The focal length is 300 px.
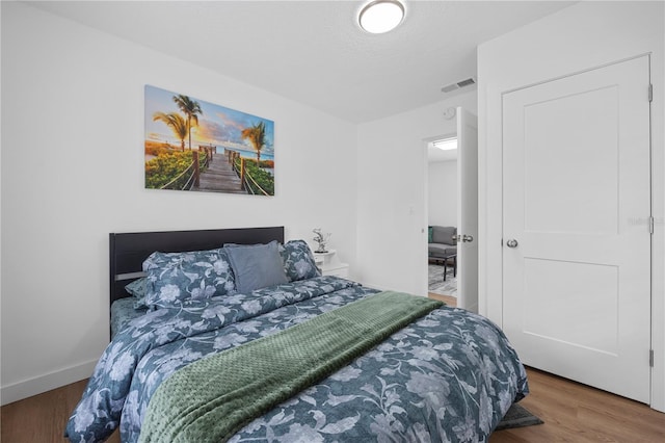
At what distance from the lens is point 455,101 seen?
11.3ft

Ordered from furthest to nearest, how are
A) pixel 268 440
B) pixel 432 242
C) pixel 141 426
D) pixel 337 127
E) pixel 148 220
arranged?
pixel 432 242
pixel 337 127
pixel 148 220
pixel 141 426
pixel 268 440

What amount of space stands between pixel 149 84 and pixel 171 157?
1.94 feet

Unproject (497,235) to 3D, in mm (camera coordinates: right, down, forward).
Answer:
(1311, 112, 2414)

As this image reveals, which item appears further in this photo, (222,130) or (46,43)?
(222,130)

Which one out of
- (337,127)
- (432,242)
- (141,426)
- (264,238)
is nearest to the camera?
(141,426)

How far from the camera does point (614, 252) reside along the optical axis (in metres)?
1.93

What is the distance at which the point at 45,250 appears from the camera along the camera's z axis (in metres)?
2.03

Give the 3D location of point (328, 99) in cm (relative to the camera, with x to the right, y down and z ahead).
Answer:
(-4, -143, 356)

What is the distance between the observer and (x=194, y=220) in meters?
2.75

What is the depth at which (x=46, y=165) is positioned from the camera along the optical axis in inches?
79.8

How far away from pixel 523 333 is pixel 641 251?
0.92 meters

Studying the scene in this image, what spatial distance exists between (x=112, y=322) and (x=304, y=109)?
290 cm

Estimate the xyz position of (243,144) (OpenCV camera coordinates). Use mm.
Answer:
(-901, -785, 3074)

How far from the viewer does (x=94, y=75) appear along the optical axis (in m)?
2.21

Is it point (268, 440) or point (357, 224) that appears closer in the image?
point (268, 440)

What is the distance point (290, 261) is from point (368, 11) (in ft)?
6.34

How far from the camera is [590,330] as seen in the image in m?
2.02

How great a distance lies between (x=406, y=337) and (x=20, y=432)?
215 centimetres

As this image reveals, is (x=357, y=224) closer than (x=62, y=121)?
No

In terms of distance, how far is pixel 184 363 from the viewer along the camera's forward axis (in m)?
1.22

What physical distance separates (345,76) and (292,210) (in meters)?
1.55

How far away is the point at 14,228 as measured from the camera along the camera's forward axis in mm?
1921
